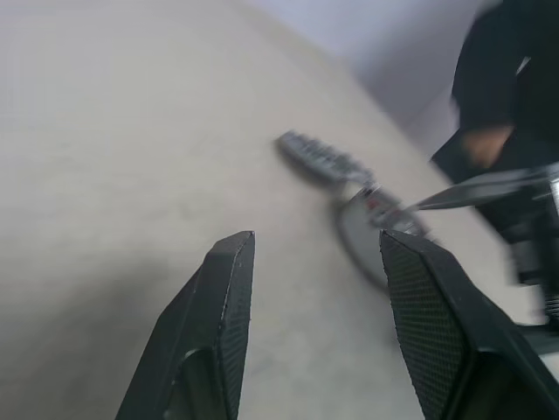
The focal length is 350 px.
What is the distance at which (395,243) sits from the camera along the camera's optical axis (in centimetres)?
9.1

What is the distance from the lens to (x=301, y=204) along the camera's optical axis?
0.25 meters

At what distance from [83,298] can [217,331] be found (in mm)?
76

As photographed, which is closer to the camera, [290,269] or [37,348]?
[37,348]

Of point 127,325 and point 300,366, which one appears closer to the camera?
point 127,325

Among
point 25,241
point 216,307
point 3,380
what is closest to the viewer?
point 216,307

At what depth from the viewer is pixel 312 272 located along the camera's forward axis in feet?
0.66

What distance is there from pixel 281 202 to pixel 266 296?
3.25 inches

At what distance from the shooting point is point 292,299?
177mm

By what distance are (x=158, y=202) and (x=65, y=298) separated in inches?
2.55

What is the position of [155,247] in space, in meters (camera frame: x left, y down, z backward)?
(0.054, 0.015, -0.147)

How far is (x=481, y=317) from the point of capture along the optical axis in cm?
6.2

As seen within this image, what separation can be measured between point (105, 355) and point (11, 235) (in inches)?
2.04

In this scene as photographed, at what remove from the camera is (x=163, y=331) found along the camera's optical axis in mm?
64

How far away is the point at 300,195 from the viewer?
258 millimetres

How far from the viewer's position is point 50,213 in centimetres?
12.8

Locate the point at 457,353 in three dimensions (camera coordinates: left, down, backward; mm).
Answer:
(-31, 25, -61)

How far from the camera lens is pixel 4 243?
0.365 ft

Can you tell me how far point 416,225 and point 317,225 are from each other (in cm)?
7.5

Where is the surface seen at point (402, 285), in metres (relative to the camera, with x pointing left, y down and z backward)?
(-0.031, 0.019, -0.087)

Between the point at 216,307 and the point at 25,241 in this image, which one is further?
the point at 25,241

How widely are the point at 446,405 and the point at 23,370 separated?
0.11m

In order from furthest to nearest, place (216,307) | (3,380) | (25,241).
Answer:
(25,241)
(3,380)
(216,307)
